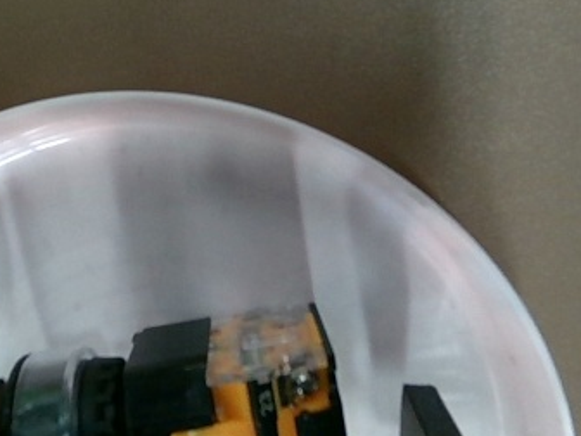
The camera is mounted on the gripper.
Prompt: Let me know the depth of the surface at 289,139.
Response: About 0.140 m from the camera.

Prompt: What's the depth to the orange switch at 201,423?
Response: The camera is 0.128 m from the orange switch at 201,423.

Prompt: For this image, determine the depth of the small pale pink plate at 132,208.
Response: About 0.152 m.

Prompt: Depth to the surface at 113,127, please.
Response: Approximately 0.144 m.

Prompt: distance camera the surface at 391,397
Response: The depth is 0.162 m.

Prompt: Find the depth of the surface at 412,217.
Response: Somewhere near 0.141 m.

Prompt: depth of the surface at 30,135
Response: The camera is 0.143 m from the surface at 30,135.

